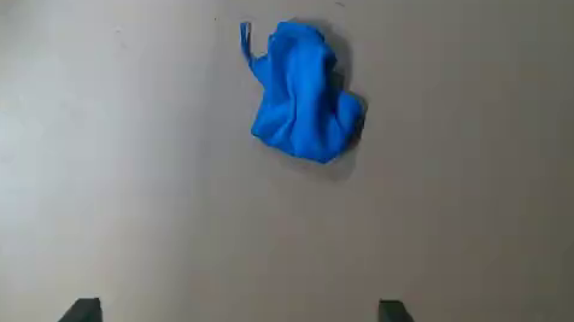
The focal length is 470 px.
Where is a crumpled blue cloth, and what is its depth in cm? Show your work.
Position in the image: (304, 97)
Edges: (296, 21), (313, 160)
Apparent span = sqrt((313 - 296)^2 + (160 - 21)^2) = 140 px
Physical span: about 15.5 cm
Depth = focal length * physical span / apparent span = 470 * 15.5 / 140 = 52.0 cm
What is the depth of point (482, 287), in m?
0.588
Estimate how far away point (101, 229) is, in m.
0.587
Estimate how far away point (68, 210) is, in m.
0.584
